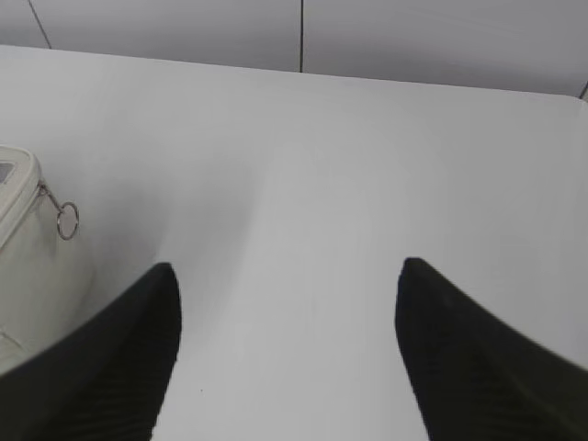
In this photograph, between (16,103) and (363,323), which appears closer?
(363,323)

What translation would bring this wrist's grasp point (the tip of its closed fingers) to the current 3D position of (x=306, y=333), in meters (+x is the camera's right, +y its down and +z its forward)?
(0.010, 0.084, 0.257)

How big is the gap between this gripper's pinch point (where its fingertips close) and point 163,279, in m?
0.034

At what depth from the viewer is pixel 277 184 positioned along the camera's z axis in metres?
0.484

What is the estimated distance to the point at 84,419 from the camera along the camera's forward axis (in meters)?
0.067

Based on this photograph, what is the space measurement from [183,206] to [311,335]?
7.45 inches

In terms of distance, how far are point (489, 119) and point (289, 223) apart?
0.291 metres

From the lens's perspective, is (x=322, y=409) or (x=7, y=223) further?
(x=322, y=409)

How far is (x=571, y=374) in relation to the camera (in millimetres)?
70

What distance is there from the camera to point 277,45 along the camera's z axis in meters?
0.655

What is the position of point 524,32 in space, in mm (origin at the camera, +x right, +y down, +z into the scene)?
(301, -226, 599)

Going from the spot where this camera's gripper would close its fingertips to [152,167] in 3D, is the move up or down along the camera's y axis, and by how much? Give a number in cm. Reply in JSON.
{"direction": "up", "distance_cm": 6.5}

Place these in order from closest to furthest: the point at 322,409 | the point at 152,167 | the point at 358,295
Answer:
the point at 322,409
the point at 358,295
the point at 152,167

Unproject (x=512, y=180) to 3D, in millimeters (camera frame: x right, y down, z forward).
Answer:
(234, -25, 492)

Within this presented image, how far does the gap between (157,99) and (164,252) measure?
235mm

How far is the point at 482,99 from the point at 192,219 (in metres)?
0.395

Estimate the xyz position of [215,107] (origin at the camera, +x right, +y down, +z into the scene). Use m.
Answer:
(-0.101, -0.121, 0.566)

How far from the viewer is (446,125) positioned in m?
0.548

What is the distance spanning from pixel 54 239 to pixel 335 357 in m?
0.236

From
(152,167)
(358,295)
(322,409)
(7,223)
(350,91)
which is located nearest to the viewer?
(7,223)

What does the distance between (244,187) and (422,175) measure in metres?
0.194

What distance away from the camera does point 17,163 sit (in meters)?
0.312

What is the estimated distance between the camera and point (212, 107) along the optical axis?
0.566 metres

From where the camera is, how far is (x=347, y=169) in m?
0.499

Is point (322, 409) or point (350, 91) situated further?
point (350, 91)

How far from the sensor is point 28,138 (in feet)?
1.721

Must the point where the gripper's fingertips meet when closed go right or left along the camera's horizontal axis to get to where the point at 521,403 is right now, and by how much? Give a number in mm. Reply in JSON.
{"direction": "right", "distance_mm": 32}
